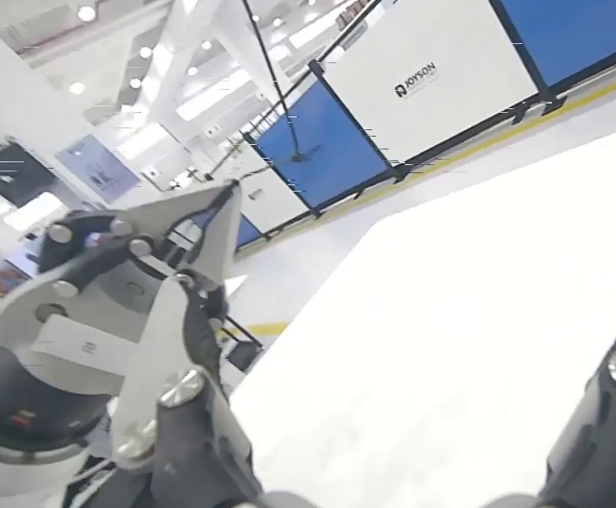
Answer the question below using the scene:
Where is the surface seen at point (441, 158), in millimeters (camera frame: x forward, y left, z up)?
(2816, -990, 687)

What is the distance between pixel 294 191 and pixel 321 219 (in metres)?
0.488

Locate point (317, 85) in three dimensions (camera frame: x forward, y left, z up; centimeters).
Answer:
(323.7, -13.4, 128.6)

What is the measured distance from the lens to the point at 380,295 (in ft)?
1.654

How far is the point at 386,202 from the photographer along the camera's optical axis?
3.022 metres

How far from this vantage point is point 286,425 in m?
0.434

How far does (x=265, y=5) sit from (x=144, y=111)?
239.8 cm

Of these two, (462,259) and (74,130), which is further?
(74,130)

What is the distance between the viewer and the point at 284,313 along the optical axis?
2.876 meters

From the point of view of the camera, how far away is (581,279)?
0.882 feet

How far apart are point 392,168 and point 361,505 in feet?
10.501

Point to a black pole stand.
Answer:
[257,42]

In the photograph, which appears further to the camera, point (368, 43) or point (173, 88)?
point (173, 88)

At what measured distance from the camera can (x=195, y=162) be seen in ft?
22.053

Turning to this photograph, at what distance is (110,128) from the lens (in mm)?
6533

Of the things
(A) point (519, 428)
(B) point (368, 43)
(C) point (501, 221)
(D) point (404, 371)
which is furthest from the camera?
(B) point (368, 43)

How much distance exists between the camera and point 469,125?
257.8 centimetres

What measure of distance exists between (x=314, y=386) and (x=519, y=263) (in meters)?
0.250
